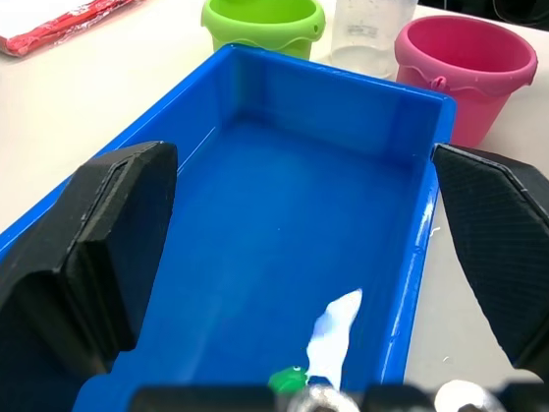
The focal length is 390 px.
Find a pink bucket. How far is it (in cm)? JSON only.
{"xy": [471, 60], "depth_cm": 36.7}
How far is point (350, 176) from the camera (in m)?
0.32
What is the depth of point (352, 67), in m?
0.45
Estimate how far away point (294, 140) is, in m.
0.35
